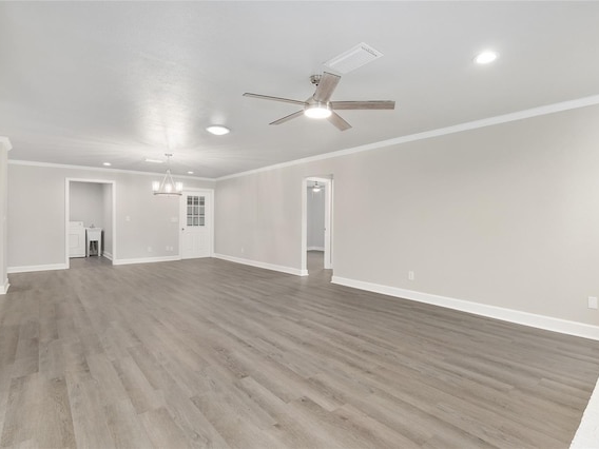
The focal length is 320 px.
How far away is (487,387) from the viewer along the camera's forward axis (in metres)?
2.45

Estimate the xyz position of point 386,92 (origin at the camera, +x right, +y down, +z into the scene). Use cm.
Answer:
(89, -134, 326)

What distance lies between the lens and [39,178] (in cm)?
775

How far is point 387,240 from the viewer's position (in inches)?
214

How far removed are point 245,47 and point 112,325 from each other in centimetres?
345

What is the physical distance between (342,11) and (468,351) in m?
3.14

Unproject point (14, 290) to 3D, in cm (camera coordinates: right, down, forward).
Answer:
(-496, 115, 578)

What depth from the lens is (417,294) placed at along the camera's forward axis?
5012 mm

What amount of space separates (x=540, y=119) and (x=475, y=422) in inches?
138

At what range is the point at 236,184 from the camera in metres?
9.40

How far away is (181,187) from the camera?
8.90m

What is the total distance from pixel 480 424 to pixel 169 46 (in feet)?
11.1

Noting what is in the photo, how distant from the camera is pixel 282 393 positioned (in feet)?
7.88

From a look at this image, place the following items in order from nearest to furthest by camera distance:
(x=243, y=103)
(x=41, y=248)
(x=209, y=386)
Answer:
(x=209, y=386) < (x=243, y=103) < (x=41, y=248)

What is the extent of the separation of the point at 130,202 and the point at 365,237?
6683mm

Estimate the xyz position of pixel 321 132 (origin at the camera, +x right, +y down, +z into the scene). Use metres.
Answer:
(0.33, -1.38, 4.83)

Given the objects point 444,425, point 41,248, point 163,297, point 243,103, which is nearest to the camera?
point 444,425

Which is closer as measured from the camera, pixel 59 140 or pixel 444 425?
pixel 444 425

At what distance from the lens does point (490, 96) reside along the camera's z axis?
3378 millimetres

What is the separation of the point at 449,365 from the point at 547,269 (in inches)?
77.4

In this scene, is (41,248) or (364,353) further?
(41,248)

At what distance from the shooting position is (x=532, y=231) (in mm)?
3839
